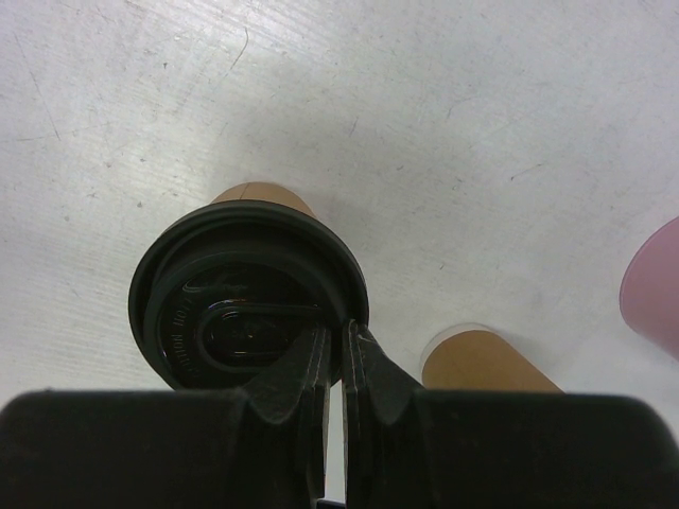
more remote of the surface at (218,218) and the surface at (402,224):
surface at (402,224)
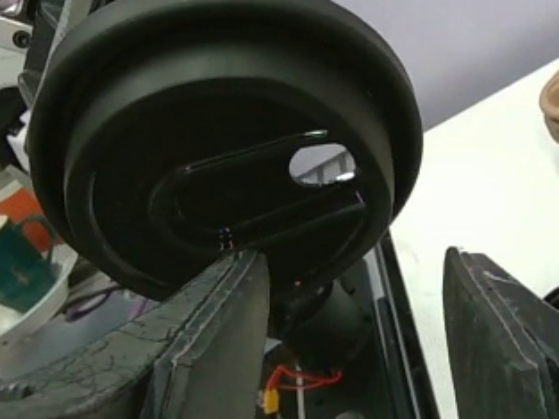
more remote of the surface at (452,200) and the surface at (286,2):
surface at (452,200)
